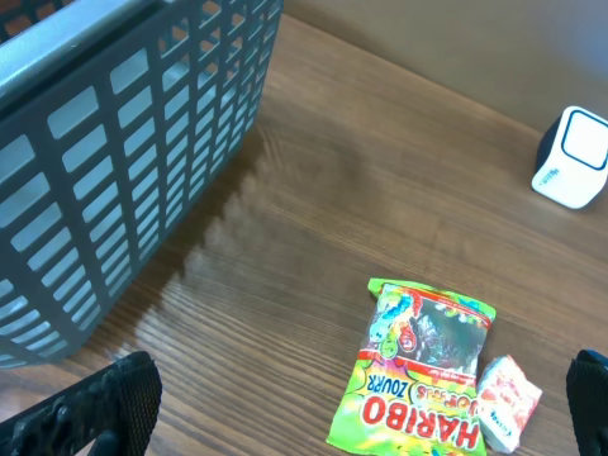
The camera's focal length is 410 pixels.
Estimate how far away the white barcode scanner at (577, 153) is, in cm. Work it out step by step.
Actual size ≈ 13.7 cm
Edge pixels: (554, 199), (596, 116)
Size in the image = √((596 - 554)² + (199 - 116)²) = 93 px
Distance from the camera = focal length × actual size / size in the image = 410 × 13.7 / 93 = 60.4 cm
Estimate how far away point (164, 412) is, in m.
0.326
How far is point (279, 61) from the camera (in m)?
0.609
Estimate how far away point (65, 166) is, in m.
0.186
